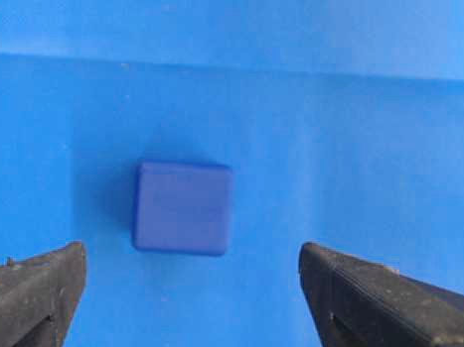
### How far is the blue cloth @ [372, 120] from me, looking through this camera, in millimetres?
304

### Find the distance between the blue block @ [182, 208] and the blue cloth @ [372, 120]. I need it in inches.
4.3

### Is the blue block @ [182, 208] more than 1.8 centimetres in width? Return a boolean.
True

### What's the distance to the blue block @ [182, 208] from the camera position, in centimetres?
26.3

